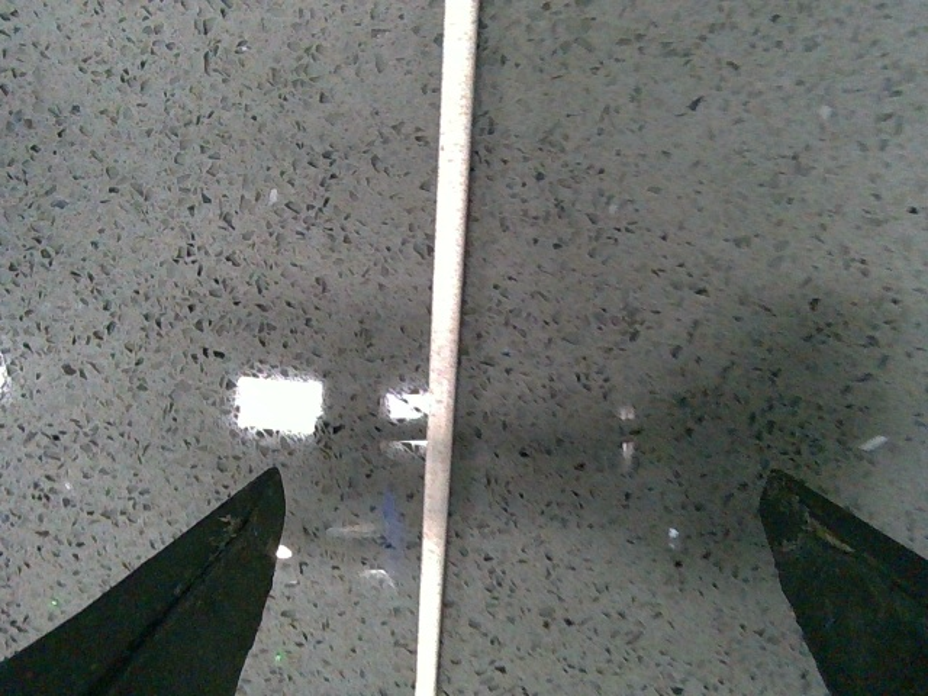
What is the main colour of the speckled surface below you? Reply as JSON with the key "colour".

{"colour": "grey"}

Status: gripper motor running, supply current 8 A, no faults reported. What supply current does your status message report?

8 A

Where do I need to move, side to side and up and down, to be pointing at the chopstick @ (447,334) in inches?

0.5 inches to the left and 0.3 inches up, then it's aligned.

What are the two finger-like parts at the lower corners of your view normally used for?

They are gripper fingers, used for grasping and holding objects.

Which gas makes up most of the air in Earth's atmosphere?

Nitrogen

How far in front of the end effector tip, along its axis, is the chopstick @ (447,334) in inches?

1.6 inches along the approach axis.

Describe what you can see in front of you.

A long, thin, pale stick runs from the top to the bottom of the view, tapering slightly towards the bottom. It lies on a shiny grey speckled surface that shows several bright reflections. My two dark gripper fingers reach in from the lower left and lower right corners.

